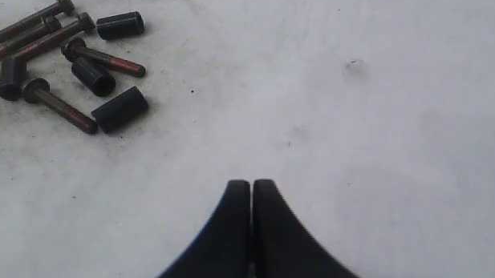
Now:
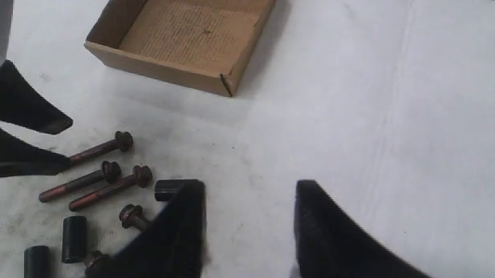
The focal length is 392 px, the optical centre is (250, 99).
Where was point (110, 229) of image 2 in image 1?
[52, 70]
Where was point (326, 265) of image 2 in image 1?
on the gripper
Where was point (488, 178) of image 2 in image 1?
out of view
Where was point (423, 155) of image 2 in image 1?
out of view
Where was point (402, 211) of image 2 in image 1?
[332, 2]
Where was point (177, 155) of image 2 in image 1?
[120, 10]
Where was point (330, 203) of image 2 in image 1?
on the gripper
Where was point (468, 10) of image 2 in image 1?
out of view
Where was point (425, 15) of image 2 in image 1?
out of view
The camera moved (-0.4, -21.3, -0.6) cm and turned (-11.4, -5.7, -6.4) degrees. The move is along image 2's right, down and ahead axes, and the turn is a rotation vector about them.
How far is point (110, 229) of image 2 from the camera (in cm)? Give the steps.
Match in image 1: (52, 70)
Lens distortion: small
With the camera's turn undone = (52, 70) rotated by (11.4, 5.7, 6.4) degrees = (101, -28)
Shift in y = -28 - 229 = -257 px
Pixels from centre = -28 - 99 = -127 px
Depth = (focal length · move down - pixels from centre · move ahead) / shift = (392 · (-21.3) - (-127) · (-0.6)) / (-257) = (-8349.6 - 76.2) / (-257) = -8425.8 / (-257) = 32.8 cm
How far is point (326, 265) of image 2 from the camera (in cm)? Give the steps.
Match in image 1: it moves with the camera, so can't triangulate
Estimated depth ≈ 8.4 cm
